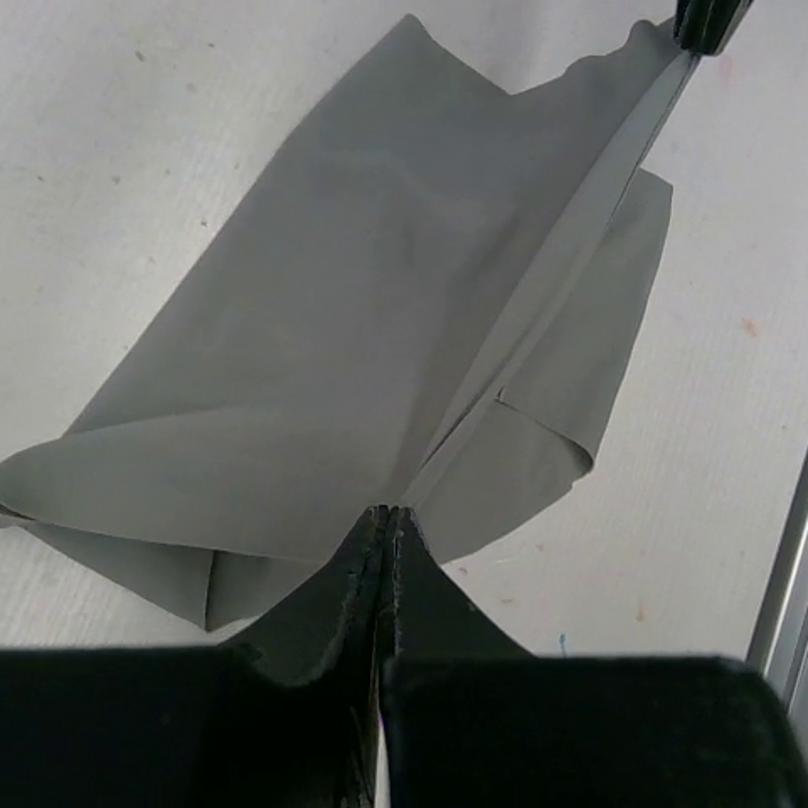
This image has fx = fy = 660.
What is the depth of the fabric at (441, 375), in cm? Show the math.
Physical size ≈ 15.9 cm
Edges: (244, 199), (567, 487)
Apparent size = √((567 - 244)² + (487 - 199)²) = 433 px
Depth = focal length · physical size / apparent size = 660 · 15.9 / 433 = 24.2 cm
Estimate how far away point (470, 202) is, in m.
0.247
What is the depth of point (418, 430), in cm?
23.7
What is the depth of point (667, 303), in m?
0.272
